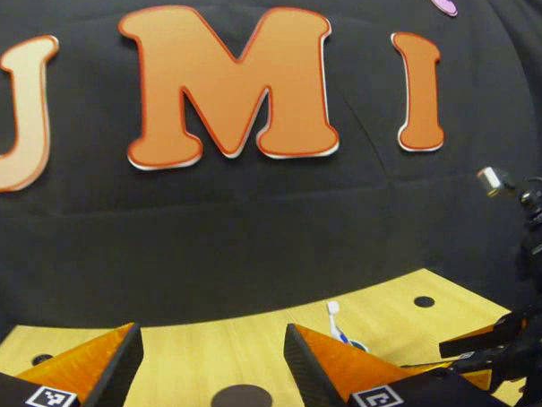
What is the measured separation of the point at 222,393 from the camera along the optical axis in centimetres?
41.8

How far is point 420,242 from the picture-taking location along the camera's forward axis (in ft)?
2.51

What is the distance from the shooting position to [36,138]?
373mm

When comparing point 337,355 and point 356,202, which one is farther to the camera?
point 356,202

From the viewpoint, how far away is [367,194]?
632mm

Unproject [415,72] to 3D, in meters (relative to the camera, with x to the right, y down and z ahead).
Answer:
(0.367, -0.348, 0.564)

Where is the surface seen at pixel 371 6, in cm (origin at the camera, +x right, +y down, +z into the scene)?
(26.5, -50.2, 48.4)

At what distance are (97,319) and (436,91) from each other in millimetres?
1049

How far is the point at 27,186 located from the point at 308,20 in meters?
0.66

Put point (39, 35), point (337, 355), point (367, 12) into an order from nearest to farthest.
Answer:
point (337, 355) → point (39, 35) → point (367, 12)

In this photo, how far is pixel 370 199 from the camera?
0.64 m

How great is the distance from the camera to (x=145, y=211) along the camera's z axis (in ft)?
1.59

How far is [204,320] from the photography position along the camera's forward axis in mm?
622

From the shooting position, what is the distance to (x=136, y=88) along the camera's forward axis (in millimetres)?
409

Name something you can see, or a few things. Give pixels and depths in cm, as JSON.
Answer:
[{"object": "coaster", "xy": [241, 402], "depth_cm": 39.6}]

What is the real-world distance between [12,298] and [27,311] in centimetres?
5.4

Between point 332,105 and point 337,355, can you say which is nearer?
point 337,355

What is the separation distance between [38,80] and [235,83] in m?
0.37
